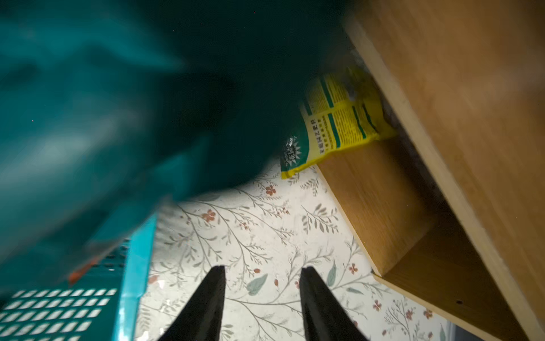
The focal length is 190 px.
Is a small rightward camera yaw a good way to centre the teal basket at (138, 265)? Answer: No
If you ran np.fliplr on the photo, which side would the teal basket at (138, 265) appear on, right or left? Answer: Right
